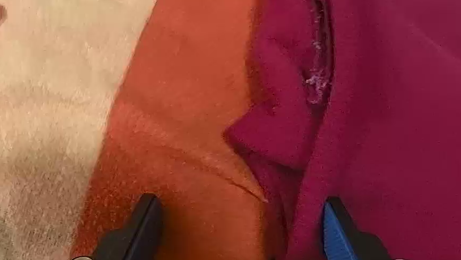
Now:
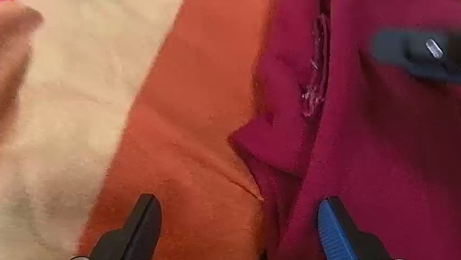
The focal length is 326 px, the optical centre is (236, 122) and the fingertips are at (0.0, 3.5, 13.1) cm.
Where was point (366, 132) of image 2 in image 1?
[372, 119]
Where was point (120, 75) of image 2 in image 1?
[97, 70]
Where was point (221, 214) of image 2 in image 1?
[221, 222]
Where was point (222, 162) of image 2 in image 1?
[218, 163]
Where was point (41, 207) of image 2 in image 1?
[18, 233]
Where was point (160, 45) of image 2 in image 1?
[140, 32]
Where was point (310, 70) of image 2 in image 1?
[312, 52]
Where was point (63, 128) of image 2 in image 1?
[35, 137]
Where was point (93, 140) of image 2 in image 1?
[70, 148]
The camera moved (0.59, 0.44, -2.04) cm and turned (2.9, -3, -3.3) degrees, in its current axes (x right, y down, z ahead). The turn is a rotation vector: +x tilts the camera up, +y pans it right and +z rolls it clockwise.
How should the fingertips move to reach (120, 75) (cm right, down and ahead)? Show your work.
Same point in image 1: (97, 70)
Lens distortion: too large to triangulate
Depth ~ 15.7 cm
Right of the camera ~ -5.9 cm
Down from the camera ~ -2.4 cm
From the fingertips = (right, down, depth) - fingertips = (-5.9, -2.4, 15.7) - (0.0, 3.5, 13.1) = (-5.9, -5.9, 2.6) cm
Between the fingers? no
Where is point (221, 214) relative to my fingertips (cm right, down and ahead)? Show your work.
Same point in image 1: (221, 222)
Lens distortion: small
Corrected for the turn = (221, 222) rotated by (-2.9, 3, 3.3) degrees = (232, 240)
Shift in y = 240 - 214 = 26 px
Pixels from centre = 240 - 122 = 118 px
Depth = (focal length * move down - pixels from centre * move ahead) / shift = (326 * 0.44 - 118 * (-2.04)) / 26 = (143.44 - (-240.72)) / 26 = 384.16 / 26 = 14.8 cm
Right of the camera = (x - centre x) * depth / focal length = (221 - 236) * 14.8 / 326 = -0.7 cm
Down from the camera = (y - centre y) * depth / focal length = (214 - 122) * 14.8 / 326 = 4.2 cm
From the fingertips = (right, down, depth) - fingertips = (-0.7, 4.2, 14.8) - (0.0, 3.5, 13.1) = (-0.7, 0.7, 1.7) cm
Between the fingers? maybe
